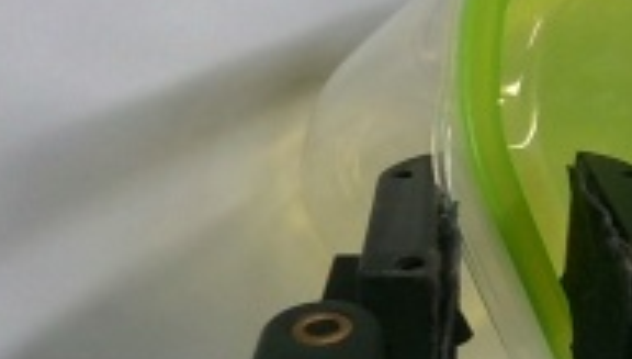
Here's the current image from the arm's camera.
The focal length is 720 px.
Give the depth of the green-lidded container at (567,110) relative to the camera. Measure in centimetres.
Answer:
14.9cm
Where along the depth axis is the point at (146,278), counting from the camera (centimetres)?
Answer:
14.8cm
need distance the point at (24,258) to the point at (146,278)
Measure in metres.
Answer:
0.021m
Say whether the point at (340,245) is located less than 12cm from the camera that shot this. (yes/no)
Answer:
no
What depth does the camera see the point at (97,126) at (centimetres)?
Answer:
16.1cm
